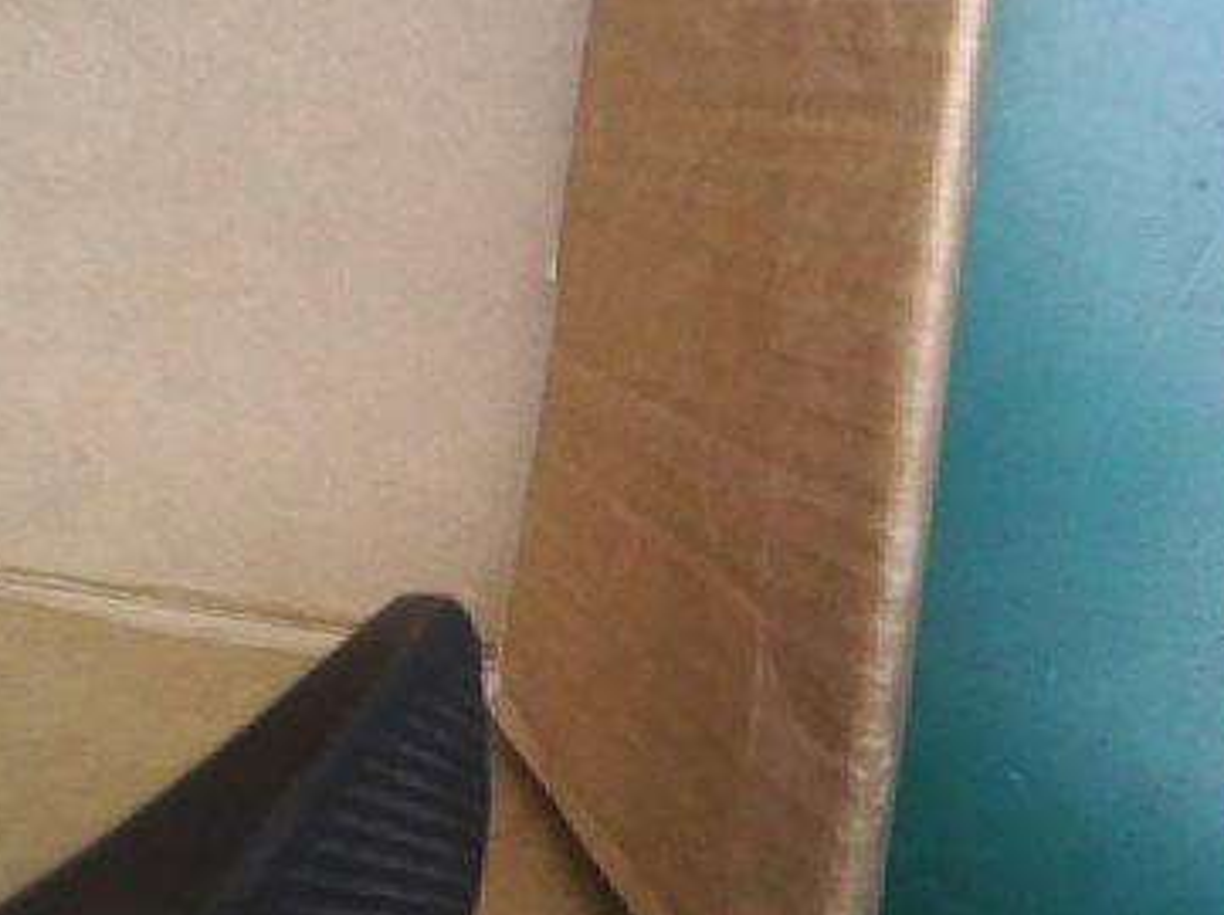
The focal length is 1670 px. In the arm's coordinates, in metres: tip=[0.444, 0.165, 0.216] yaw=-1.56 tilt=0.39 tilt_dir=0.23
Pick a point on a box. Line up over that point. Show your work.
Box: at (371, 8)
Going straight down, the gripper lands at: (864, 682)
Gap right in the image ≈ -0.082 m
Gap up in the image ≈ 0.071 m
Image right, in the arm's axes = (cos(yaw), sin(yaw)) = (cos(-1.56), sin(-1.56)) = (0.011, -1.000)
Image up, in the arm's axes = (-sin(yaw), cos(yaw)) = (1.000, 0.011)
Move = gap right × image right + gap up × image up = -0.082 × (0.011, -1.000) + 0.071 × (1.000, 0.011) = (0.070, 0.083) m
New position = tip + move = (0.444, 0.165) + (0.070, 0.083) = (0.514, 0.248) m
Distance to move = √(0.070² + 0.083²) = 0.109 m
Lined up before moving (within 0.02 m)? 0.109 ≥ 0.02, so no
